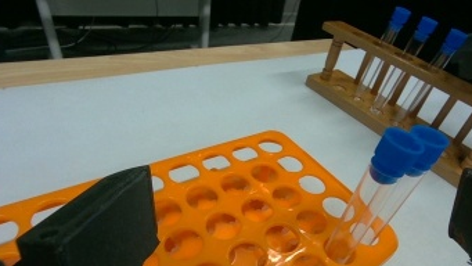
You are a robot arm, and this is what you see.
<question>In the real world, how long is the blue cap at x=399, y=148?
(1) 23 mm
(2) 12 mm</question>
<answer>(1)</answer>
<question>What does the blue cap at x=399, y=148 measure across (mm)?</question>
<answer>15 mm.</answer>
